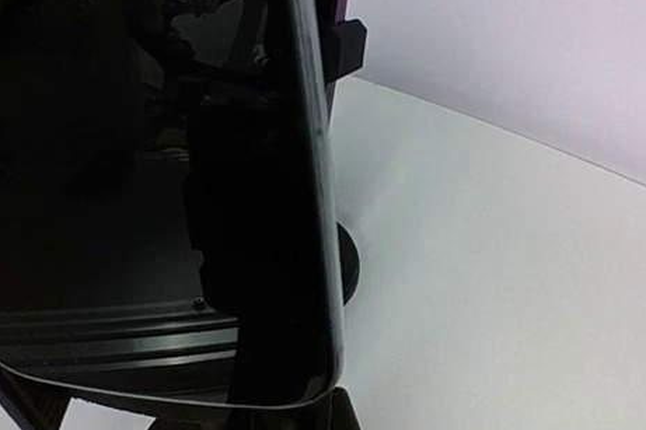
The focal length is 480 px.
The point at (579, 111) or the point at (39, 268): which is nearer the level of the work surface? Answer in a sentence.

The point at (579, 111) is lower.

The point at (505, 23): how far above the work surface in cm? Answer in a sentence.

It's 11.5 cm up.

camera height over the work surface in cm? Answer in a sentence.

The camera is at 29.4 cm.

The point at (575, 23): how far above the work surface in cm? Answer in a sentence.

It's 14.2 cm up.

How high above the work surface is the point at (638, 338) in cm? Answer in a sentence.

It's 0.0 cm up.

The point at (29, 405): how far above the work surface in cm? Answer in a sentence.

It's 19.4 cm up.

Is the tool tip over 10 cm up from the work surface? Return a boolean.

true

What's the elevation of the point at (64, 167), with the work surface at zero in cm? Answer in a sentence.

It's 25.8 cm up.

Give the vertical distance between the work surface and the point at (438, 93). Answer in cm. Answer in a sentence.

Its height is 0.0 cm.

